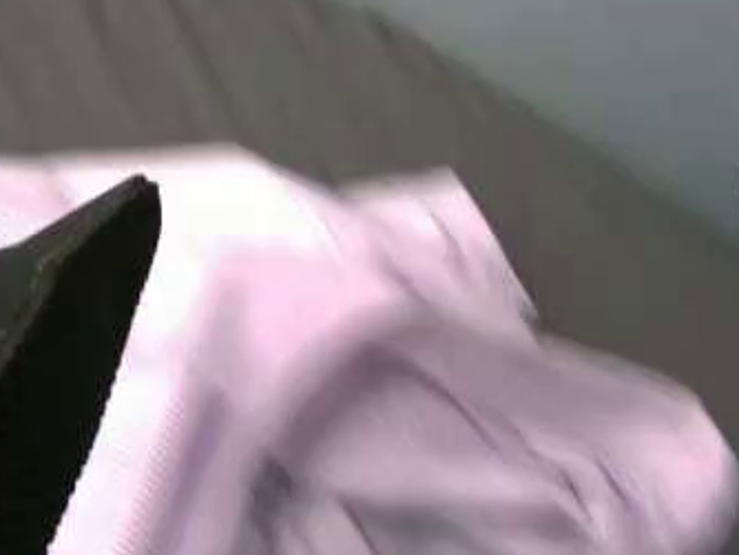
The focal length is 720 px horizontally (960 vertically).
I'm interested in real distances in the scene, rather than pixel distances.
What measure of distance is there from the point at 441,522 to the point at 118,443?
0.13 m

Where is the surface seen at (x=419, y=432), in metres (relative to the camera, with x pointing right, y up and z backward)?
(0.020, -0.046, -0.295)

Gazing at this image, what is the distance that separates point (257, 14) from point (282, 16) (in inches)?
0.63

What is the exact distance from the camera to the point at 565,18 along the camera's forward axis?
16.42 inches

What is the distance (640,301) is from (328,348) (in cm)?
20.9

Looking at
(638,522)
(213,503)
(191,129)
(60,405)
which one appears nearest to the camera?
(60,405)

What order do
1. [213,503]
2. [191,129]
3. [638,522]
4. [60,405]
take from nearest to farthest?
[60,405], [213,503], [638,522], [191,129]

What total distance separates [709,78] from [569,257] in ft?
0.35

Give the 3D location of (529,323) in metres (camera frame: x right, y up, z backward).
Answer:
(0.086, -0.018, -0.384)

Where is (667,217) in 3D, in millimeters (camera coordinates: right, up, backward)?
(183, 27, -434)

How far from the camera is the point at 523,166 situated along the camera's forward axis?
43.8cm

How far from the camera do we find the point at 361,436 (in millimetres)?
288

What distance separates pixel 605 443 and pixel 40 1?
1.262 feet

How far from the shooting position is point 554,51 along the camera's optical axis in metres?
0.43

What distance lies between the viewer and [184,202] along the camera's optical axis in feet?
1.01

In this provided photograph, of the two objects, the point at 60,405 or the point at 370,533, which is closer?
the point at 60,405

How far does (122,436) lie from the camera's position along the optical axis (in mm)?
233

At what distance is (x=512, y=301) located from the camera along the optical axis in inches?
15.26

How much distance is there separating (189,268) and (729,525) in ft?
0.87

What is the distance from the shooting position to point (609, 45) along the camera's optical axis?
0.41 metres

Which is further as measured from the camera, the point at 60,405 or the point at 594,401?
the point at 594,401

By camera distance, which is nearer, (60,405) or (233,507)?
(60,405)

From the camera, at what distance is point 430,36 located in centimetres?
47.7
